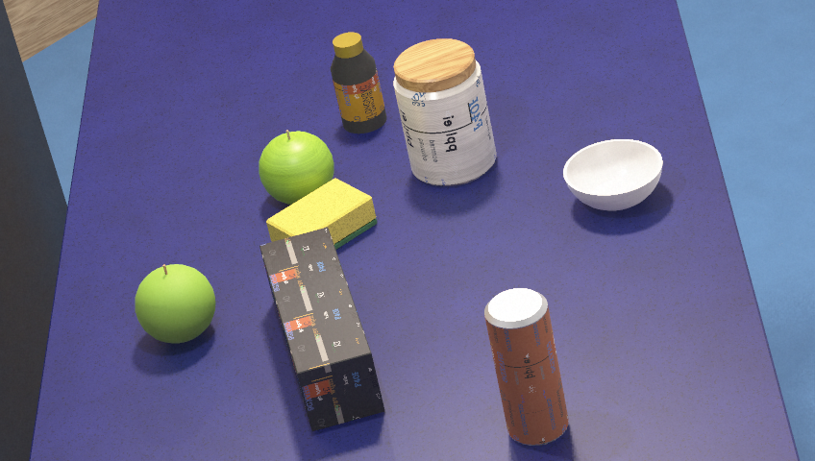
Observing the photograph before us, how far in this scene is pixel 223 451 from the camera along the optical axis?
207.5 cm

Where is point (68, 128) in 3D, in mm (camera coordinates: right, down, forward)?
(-644, -195, 4492)

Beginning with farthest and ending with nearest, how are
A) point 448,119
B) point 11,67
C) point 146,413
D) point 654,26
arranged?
point 11,67 > point 654,26 > point 448,119 > point 146,413

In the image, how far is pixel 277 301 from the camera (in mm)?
2132

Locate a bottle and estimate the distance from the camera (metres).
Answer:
(357,85), 2.436 metres

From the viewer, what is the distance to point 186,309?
2178 millimetres

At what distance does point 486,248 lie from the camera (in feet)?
7.409

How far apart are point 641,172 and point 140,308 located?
1.653ft

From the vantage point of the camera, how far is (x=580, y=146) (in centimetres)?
237.5

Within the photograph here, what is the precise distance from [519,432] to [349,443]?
156mm

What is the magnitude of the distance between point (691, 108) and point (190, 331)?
1.883 ft

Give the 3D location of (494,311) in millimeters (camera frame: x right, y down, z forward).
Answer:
(72, 67, 1947)

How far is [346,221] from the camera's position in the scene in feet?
7.533

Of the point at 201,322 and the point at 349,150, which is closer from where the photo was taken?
the point at 201,322

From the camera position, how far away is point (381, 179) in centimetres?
239.1

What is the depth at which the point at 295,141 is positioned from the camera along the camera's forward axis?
7.698 ft

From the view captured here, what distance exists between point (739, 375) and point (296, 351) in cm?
38.5

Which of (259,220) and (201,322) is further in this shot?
(259,220)

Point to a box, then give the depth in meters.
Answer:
(322, 329), 2.083 meters
